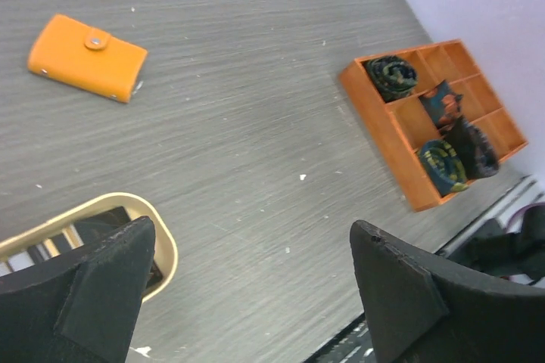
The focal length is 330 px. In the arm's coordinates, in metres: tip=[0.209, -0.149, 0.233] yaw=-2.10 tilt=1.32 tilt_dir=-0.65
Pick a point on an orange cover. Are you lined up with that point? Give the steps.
Orange cover: at (79, 56)
Spot straight below the gripper: (175, 275)
Gap right in the picture ≈ -0.124 m
Gap up in the picture ≈ 0.224 m
Picture right, in the arm's axes = (cos(yaw), sin(yaw)) = (cos(-2.10), sin(-2.10)) = (-0.505, -0.863)
Picture up, in the arm's axes = (-sin(yaw), cos(yaw)) = (0.863, -0.505)
Move = gap right × picture right + gap up × picture up = -0.124 × (-0.505, -0.863) + 0.224 × (0.863, -0.505) = (0.256, -0.006) m
New position = tip + move = (0.209, -0.149) + (0.256, -0.006) = (0.465, -0.155) m
Distance to move = √(0.256² + (-0.006)²) = 0.256 m
Lined up (within 0.02 m)? 0.256 ≥ 0.02, so no
